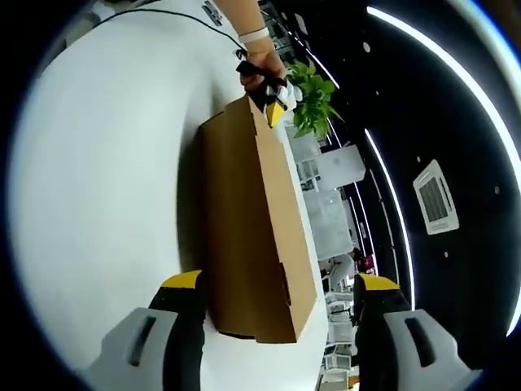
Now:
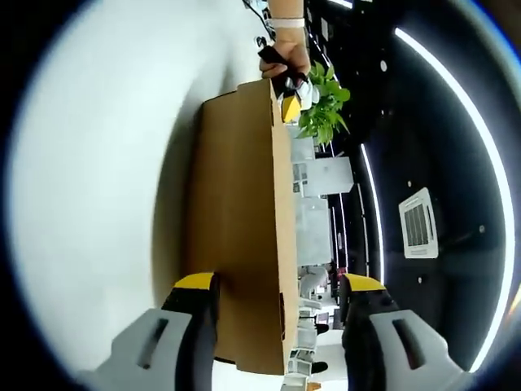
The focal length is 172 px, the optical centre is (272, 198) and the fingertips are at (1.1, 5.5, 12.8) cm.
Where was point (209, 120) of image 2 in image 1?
[207, 141]
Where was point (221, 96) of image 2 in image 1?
[213, 118]
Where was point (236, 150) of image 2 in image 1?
[232, 161]
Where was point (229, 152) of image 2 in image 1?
[227, 164]
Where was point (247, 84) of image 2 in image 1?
[231, 103]
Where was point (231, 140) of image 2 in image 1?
[225, 155]
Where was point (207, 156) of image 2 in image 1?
[212, 171]
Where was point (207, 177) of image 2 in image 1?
[214, 188]
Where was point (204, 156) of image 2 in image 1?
[209, 171]
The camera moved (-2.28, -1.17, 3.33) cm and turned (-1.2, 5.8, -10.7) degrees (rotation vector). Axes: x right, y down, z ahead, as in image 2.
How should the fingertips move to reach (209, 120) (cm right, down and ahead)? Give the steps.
Same point in image 1: (207, 141)
Lens distortion: too large to triangulate
Depth ≈ 18.0 cm
Right of the camera ≈ -7.6 cm
Down from the camera ≈ -9.4 cm
Offset = (right, down, depth) - fingertips = (-7.6, -9.4, 18.0) - (1.1, 5.5, 12.8) = (-8.7, -14.9, 5.2) cm
Would closing now pinch that exact spot? no
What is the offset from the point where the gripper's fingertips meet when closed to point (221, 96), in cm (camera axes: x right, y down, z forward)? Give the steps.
Same point in image 1: (213, 118)
Lens distortion: too large to triangulate
Depth ≈ 18.8 cm
Right of the camera ≈ -6.7 cm
Down from the camera ≈ -13.4 cm
Offset = (right, down, depth) - fingertips = (-6.7, -13.4, 18.8) - (1.1, 5.5, 12.8) = (-7.8, -18.9, 6.0) cm
Would closing now pinch that exact spot? no
